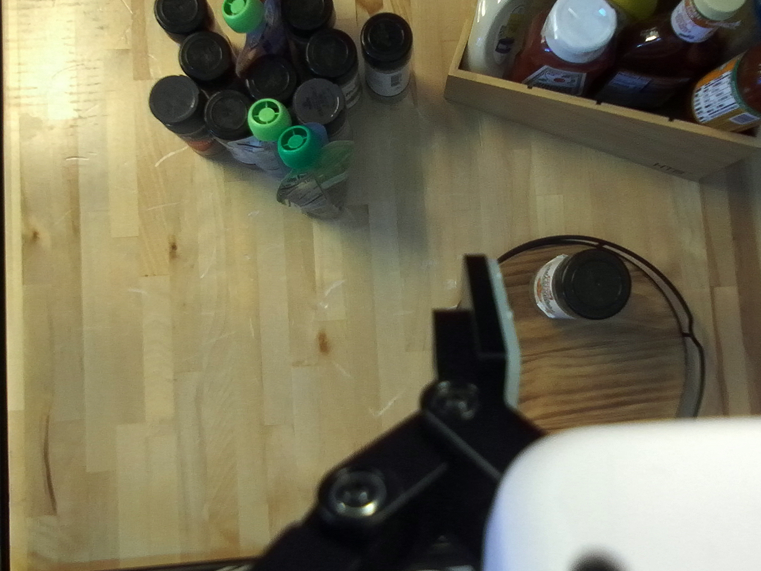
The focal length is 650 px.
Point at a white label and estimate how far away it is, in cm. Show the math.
Location: (550, 78)
Edges: (530, 75), (584, 84)
Span in pixels = sqrt((584 - 530)^2 + (84 - 75)^2) = 55 px
Actual span: about 4.9 cm
Depth = focal length * actual span / span in pixels = 650 * 4.9 / 55 = 57.9 cm
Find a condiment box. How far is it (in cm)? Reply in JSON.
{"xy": [683, 148], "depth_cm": 59.0}
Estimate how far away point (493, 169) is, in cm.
65.7
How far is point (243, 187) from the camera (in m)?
0.647
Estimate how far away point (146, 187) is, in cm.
64.4
